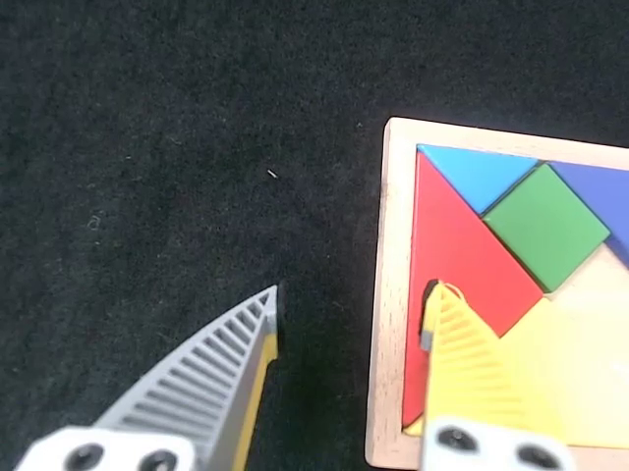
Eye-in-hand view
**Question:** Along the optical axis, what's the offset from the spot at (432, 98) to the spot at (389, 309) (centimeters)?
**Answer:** Around -3 cm, I think.

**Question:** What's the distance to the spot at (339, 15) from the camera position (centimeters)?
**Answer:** 18 cm from the camera.

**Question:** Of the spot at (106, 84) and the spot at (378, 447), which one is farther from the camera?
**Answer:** The spot at (106, 84) is more distant.

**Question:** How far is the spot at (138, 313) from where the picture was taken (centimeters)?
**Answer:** 15 cm, roughly.

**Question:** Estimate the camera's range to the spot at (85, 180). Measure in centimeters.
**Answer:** About 16 cm from the camera.

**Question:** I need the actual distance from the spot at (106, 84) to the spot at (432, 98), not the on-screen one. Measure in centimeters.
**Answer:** The distance is about 13 cm.

